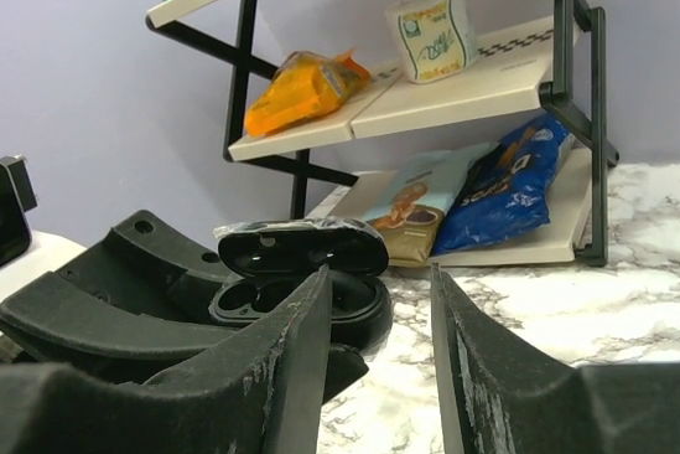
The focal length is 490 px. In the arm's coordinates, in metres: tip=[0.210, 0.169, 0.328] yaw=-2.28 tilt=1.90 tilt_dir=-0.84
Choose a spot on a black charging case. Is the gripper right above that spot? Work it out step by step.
Black charging case: at (270, 256)
Spot straight below the gripper: below the picture
Gap right in the picture ≈ -0.041 m
Gap up in the picture ≈ 0.028 m
Picture right, in the arm's axes = (cos(yaw), sin(yaw)) = (cos(-2.28), sin(-2.28)) = (-0.651, -0.759)
Picture up, in the arm's axes = (-sin(yaw), cos(yaw)) = (0.759, -0.651)
Move = gap right × picture right + gap up × picture up = -0.041 × (-0.651, -0.759) + 0.028 × (0.759, -0.651) = (0.048, 0.013) m
New position = tip + move = (0.210, 0.169) + (0.048, 0.013) = (0.258, 0.182) m
Distance to move = √(0.048² + 0.013²) = 0.050 m
Lined up (within 0.02 m)? 0.050 ≥ 0.02, so no
